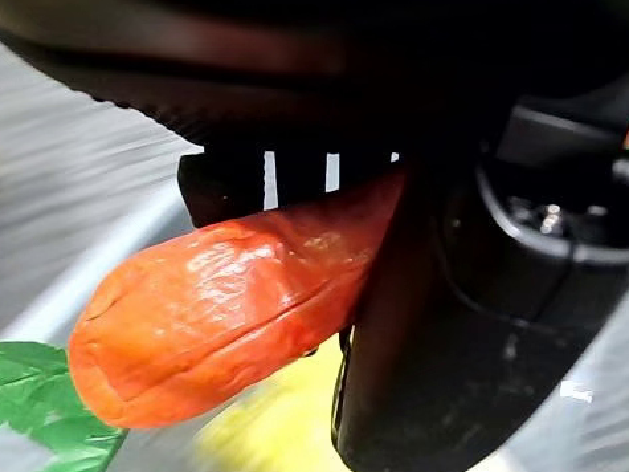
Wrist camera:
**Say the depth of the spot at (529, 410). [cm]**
6.9 centimeters

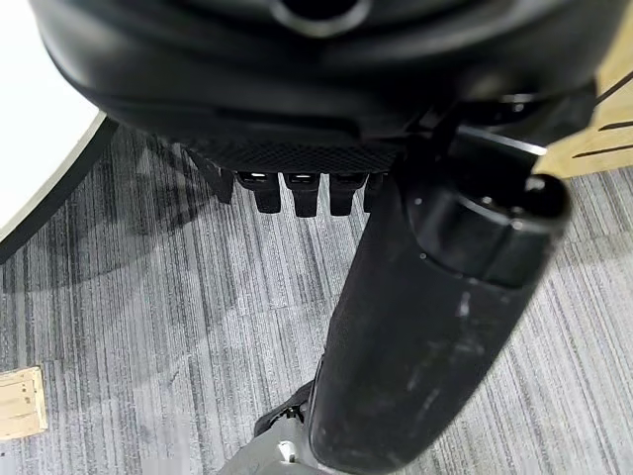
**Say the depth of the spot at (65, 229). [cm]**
61.7 centimeters

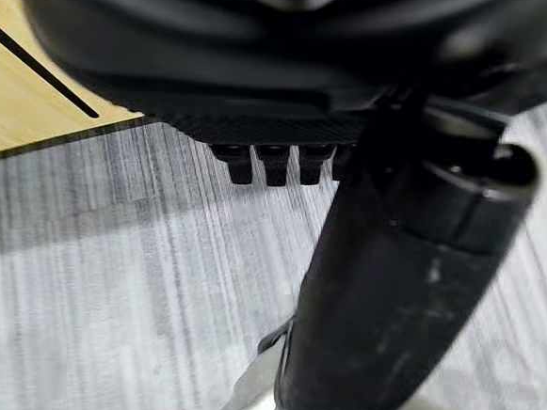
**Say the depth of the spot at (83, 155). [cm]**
67.0 centimeters

